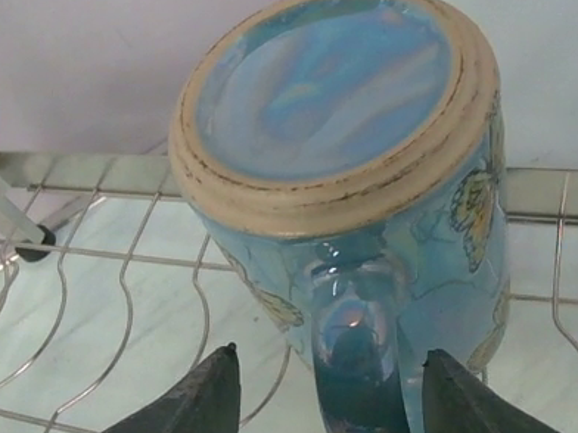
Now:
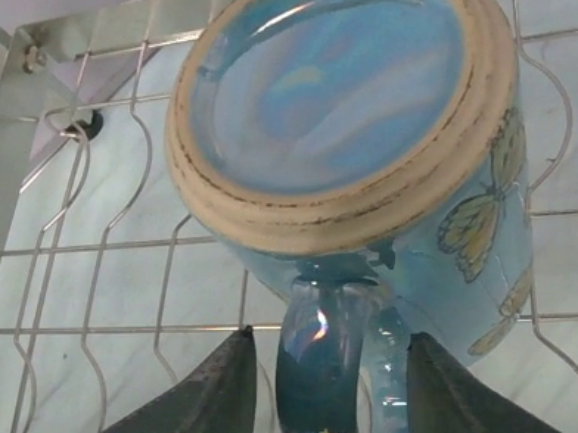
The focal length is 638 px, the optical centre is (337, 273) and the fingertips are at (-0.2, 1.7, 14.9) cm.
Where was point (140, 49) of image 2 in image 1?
[90, 193]
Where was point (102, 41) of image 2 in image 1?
[57, 178]
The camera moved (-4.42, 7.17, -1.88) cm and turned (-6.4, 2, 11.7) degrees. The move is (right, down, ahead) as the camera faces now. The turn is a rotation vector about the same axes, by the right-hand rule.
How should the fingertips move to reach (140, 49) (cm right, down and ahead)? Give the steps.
In image 1: (90, 193)
Lens distortion: small
Corrected for the turn = (90, 193) rotated by (6.4, -2, -11.7) degrees = (41, 174)
Disparity in y = 174 − 49 = 125 px
Pixels from centre = 174 − 273 = -99 px
Depth = (focal length × move down − pixels from centre × move ahead) ÷ disparity = (638 × 7.17 − (-99) × (-1.88)) ÷ 125 = (4574.46 − 186.12) ÷ 125 = 4388.34 ÷ 125 = 35.1 cm
Right of the camera = (x − centre x) × depth ÷ focal length = (140 − 337) × 35.1 ÷ 638 = -10.8 cm
Down from the camera = (y − centre y) × depth ÷ focal length = (49 − 273) × 35.1 ÷ 638 = -12.3 cm
From the fingertips = (right, down, depth) − fingertips = (-10.8, -12.3, 35.1) − (-0.2, 1.7, 14.9) = (-10.6, -14.0, 20.2) cm
Is that point where the fingertips would close? no
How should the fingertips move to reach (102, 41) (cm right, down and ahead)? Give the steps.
In image 1: (57, 178)
Lens distortion: small
Corrected for the turn = (57, 178) rotated by (6.4, -2, -11.7) degrees = (3, 166)
Disparity in y = 166 − 41 = 125 px
Pixels from centre = 166 − 273 = -107 px
Depth = (focal length × move down − pixels from centre × move ahead) ÷ disparity = (638 × 7.17 − (-107) × (-1.88)) ÷ 125 = (4574.46 − 201.16) ÷ 125 = 4373.3 ÷ 125 = 35.0 cm
Right of the camera = (x − centre x) × depth ÷ focal length = (102 − 337) × 35.0 ÷ 638 = -12.9 cm
Down from the camera = (y − centre y) × depth ÷ focal length = (41 − 273) × 35.0 ÷ 638 = -12.7 cm
From the fingertips = (right, down, depth) − fingertips = (-12.9, -12.7, 35.0) − (-0.2, 1.7, 14.9) = (-12.7, -14.4, 20.1) cm
Is that point where the fingertips would close? no
